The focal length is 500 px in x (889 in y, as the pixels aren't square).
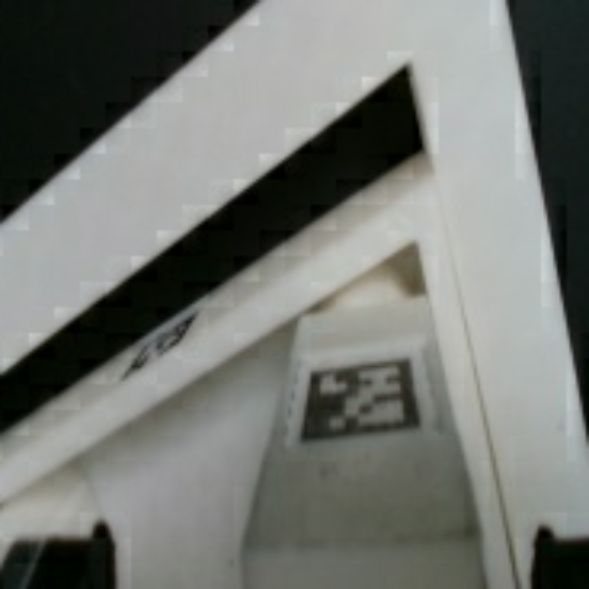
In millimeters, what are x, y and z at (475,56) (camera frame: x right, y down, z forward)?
(38, -28, 106)

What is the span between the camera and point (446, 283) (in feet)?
0.381

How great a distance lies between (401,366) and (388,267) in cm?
3.4

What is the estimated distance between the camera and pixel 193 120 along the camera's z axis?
117 mm

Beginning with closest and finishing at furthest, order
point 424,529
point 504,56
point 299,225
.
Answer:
point 424,529, point 504,56, point 299,225

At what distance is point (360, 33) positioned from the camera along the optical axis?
10.9 centimetres

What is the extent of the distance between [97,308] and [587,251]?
0.142 metres

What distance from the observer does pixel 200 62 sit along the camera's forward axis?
115mm

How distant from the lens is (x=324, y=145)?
0.457 ft

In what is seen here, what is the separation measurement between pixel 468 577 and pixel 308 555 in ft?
0.067

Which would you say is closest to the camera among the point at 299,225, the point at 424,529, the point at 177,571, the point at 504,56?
the point at 424,529

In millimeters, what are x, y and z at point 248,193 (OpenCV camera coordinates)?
(-13, -16, 145)

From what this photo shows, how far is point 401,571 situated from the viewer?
0.065 m

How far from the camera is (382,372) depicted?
0.098 m

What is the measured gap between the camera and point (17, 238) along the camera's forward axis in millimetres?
130

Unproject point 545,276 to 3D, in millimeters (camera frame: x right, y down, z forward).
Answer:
(55, -2, 112)

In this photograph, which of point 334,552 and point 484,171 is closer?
point 334,552

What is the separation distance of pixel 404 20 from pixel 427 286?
0.034 metres

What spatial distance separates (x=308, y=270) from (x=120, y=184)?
4.7 cm

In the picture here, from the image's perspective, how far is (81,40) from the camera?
5.79 inches

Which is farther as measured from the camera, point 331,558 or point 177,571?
point 177,571

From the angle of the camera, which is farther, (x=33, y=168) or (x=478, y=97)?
(x=33, y=168)

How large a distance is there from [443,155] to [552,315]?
32 mm
